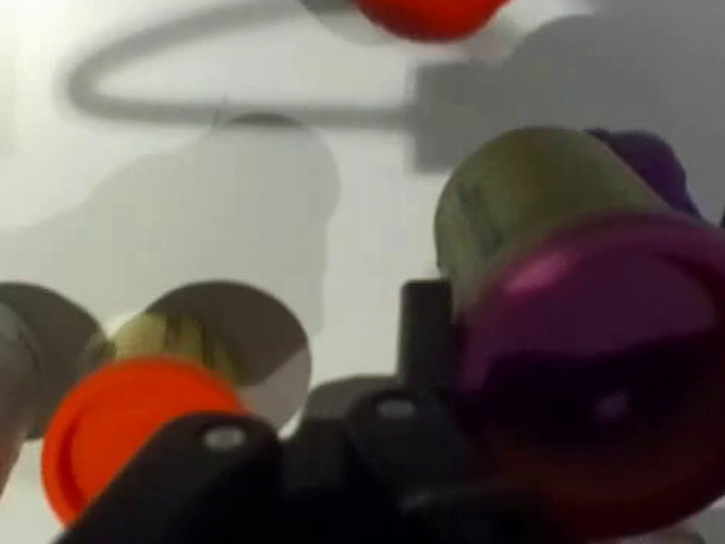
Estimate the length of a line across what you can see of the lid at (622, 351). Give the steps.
Physical size ≈ 4.3 cm
Opposite edges: (554, 236), (710, 501)
Apparent size = √((710 − 554)² + (501 − 236)²) = 308 px
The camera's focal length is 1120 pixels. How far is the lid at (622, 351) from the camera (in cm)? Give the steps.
Distance = focal length × physical size / apparent size = 1120 × 4.3 / 308 = 15.6 cm
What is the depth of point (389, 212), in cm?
31.0
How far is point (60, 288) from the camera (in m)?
0.305
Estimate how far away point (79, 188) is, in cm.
29.8
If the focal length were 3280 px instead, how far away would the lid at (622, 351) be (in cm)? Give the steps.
Distance = focal length × physical size / apparent size = 3280 × 4.3 / 308 = 45.8 cm
